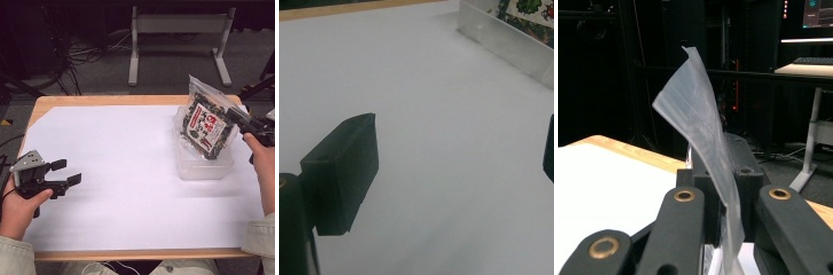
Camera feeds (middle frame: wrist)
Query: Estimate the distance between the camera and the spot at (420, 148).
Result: about 233 millimeters
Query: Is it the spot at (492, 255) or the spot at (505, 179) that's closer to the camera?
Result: the spot at (492, 255)
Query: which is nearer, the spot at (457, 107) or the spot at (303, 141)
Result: the spot at (303, 141)
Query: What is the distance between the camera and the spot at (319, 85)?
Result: about 277 millimeters
